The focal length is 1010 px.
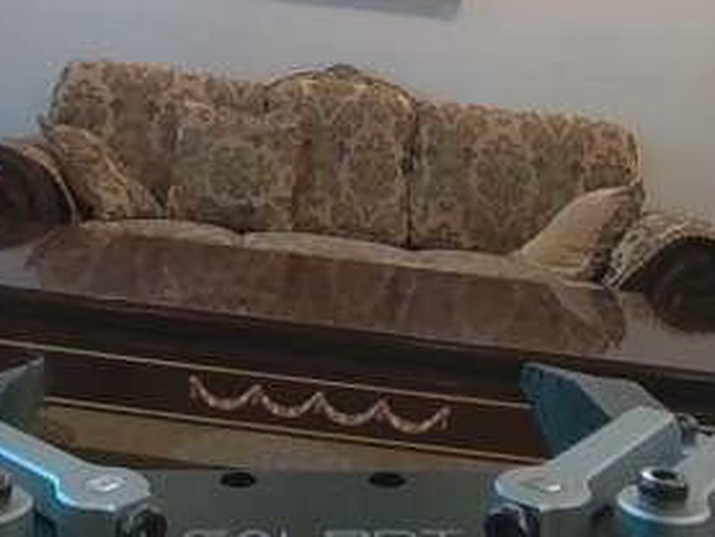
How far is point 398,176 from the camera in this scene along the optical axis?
3541 mm

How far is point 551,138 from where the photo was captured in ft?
11.645

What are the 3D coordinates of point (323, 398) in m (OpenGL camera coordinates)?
(-0.062, -0.224, -1.807)

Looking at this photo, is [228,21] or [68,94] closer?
[68,94]

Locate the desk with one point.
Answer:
[303,313]

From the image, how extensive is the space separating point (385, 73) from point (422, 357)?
2182 mm

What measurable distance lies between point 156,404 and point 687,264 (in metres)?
1.780

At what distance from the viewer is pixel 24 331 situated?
1751mm

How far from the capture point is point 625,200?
3.183m

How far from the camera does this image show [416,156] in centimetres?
355.5

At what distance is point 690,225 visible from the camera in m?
2.944

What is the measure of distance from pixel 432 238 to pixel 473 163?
0.294 m

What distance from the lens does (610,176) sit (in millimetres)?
3555

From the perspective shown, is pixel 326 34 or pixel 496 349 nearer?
pixel 496 349

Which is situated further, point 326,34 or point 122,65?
point 326,34

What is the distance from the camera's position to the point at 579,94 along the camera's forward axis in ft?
12.608

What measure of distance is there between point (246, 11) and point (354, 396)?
7.482ft

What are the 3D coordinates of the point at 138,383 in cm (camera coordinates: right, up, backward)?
(-38.7, -20.2, -178.3)
